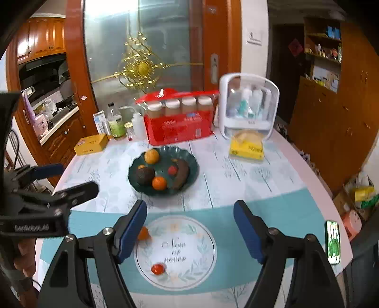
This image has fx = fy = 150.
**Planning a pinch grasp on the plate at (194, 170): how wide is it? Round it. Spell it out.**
Twenty-five centimetres.

